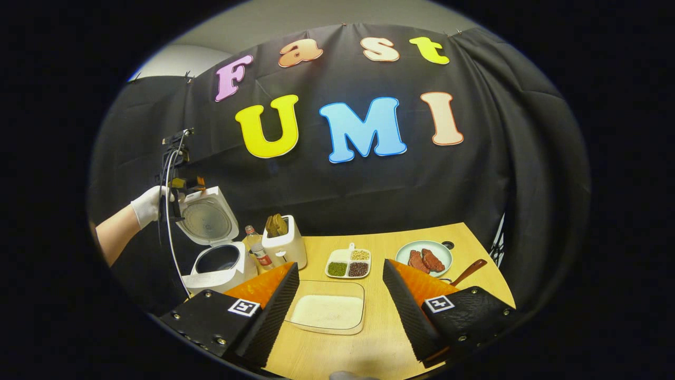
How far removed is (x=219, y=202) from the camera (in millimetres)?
451

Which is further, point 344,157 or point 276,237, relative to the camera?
point 344,157

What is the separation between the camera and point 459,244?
51.7 cm

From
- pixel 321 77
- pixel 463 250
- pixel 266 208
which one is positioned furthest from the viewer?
pixel 266 208

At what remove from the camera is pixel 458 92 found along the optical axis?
0.54 meters

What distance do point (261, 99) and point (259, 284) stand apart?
2.727ft

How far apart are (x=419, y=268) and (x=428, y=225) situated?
0.39 meters

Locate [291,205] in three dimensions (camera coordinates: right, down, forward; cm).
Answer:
(-22.6, 6.3, 79.4)

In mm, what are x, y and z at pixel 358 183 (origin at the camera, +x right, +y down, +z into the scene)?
(87, -51, 753)

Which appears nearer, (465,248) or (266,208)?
(465,248)

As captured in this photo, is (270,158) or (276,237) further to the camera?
(270,158)

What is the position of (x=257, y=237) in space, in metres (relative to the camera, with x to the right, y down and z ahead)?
(-0.280, 0.171, 0.521)

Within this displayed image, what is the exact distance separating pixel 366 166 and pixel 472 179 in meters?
0.55

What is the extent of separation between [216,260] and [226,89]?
0.94 m

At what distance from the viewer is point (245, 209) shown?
802 millimetres

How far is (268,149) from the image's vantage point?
27.41 inches

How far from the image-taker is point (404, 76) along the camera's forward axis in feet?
1.85

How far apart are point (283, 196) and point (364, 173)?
39.4 cm

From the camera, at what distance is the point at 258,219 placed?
82.2cm

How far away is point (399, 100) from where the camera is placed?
0.61 meters

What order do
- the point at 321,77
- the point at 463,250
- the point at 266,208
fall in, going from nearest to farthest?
the point at 463,250 < the point at 321,77 < the point at 266,208

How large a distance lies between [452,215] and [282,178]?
86.9 centimetres

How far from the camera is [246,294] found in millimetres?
79
